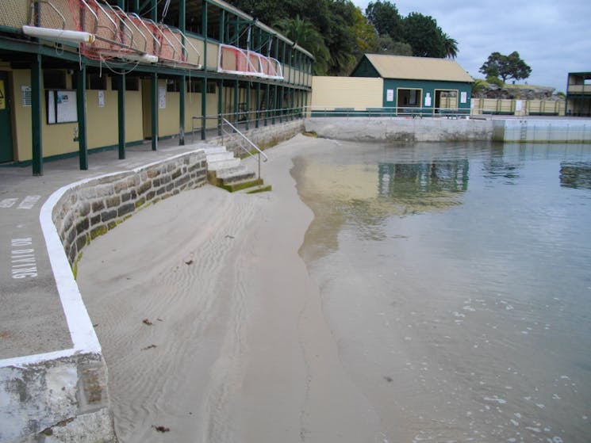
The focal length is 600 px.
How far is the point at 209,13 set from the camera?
22.7 m

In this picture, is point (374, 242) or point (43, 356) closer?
point (43, 356)

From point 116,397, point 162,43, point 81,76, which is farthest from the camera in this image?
point 162,43

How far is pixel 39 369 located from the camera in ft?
11.7

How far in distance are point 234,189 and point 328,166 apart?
11850mm

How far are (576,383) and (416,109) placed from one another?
136 ft

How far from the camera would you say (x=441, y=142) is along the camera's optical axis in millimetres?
44188

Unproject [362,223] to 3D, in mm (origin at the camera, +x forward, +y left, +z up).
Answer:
(15289, -1710, -61)

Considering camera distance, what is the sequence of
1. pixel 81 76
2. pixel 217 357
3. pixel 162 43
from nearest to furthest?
pixel 217 357
pixel 81 76
pixel 162 43

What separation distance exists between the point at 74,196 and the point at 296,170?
16.0m

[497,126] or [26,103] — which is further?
[497,126]

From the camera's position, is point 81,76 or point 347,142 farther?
point 347,142

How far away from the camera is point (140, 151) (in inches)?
637

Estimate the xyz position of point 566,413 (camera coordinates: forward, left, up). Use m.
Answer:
(6.47, -2.94, -2.09)

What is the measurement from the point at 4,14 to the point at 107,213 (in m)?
3.56

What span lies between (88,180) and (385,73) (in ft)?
130

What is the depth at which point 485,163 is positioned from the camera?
105 feet

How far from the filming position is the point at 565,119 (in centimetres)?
5069

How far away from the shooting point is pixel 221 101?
21.9 metres

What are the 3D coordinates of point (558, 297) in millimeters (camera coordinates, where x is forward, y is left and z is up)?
(10180, -4485, -1301)

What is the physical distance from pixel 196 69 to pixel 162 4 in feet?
9.90

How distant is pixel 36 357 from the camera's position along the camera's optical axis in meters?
3.62

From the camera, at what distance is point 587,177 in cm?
2791
